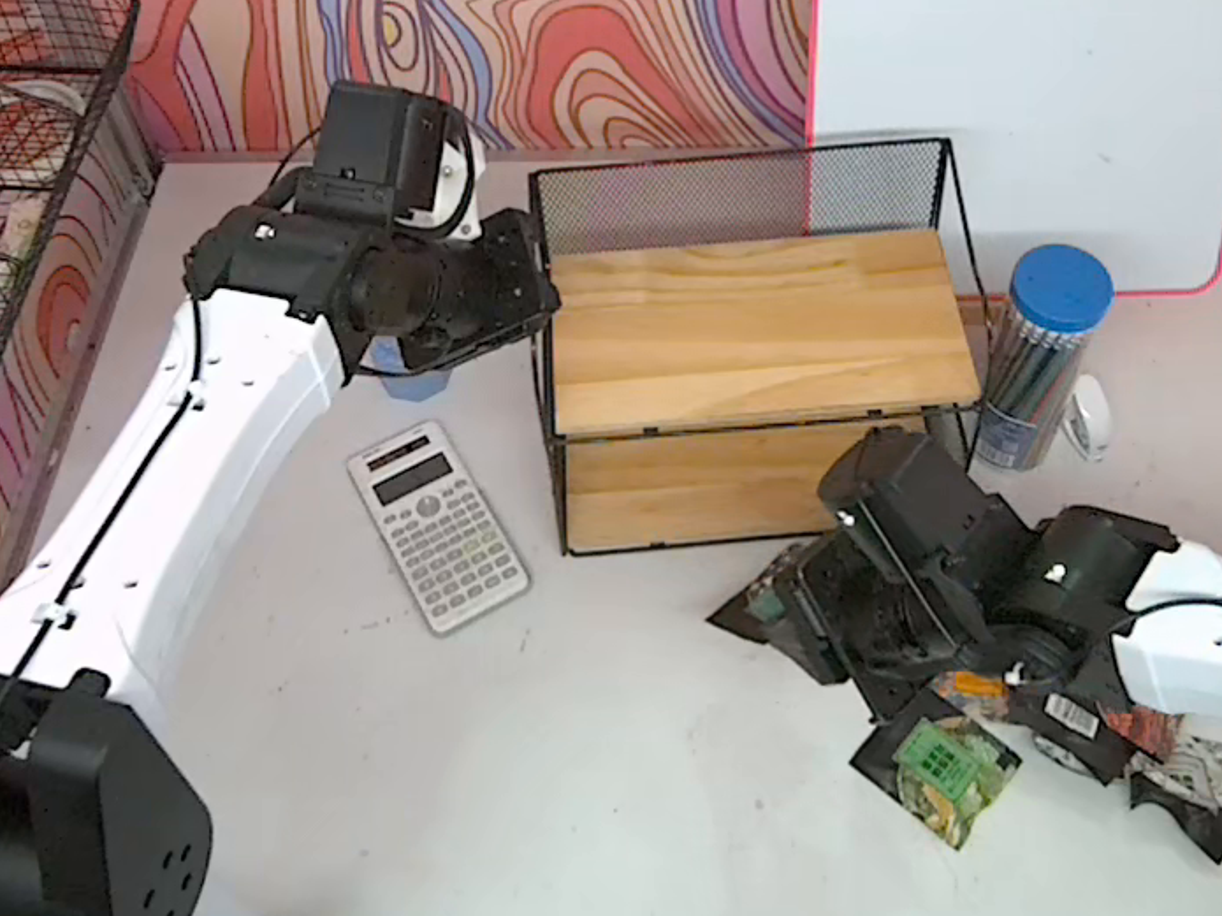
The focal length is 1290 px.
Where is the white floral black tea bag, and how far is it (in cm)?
(1200, 783), 84.9 cm
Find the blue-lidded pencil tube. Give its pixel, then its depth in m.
(1055, 294), 0.870 m
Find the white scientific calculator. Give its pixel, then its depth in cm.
(449, 552), 95.0 cm
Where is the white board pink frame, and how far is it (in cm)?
(1106, 106), 99.2 cm
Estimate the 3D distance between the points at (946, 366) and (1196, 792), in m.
0.32
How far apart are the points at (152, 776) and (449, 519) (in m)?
0.53
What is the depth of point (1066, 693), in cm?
57.5
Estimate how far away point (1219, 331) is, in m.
1.09
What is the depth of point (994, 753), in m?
0.87
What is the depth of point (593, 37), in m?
1.16
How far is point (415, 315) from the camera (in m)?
0.67
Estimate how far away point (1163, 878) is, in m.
0.83
